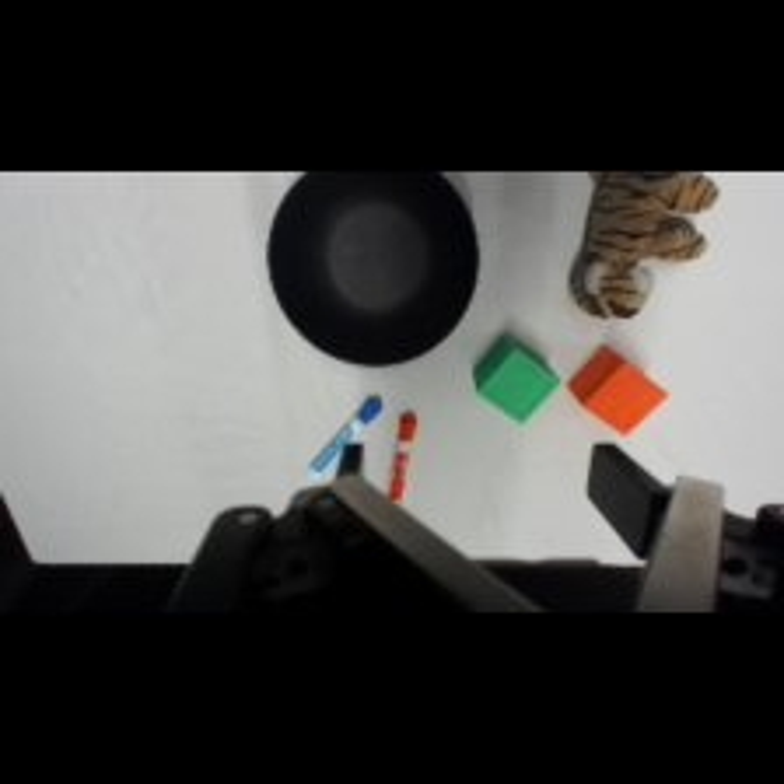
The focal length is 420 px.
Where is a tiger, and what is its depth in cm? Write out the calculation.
Position in the image: (638, 236)
Edges: (587, 232), (696, 256)
Size in the image = sqrt((696 - 587)**2 + (256 - 232)**2) = 112 px
Real size ~ 9.1 cm
Distance from the camera = focal length * real size / size in the image = 420 * 9.1 / 112 = 34.1 cm
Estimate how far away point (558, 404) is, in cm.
45.1
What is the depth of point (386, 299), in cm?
41.5
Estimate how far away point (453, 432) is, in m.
0.471
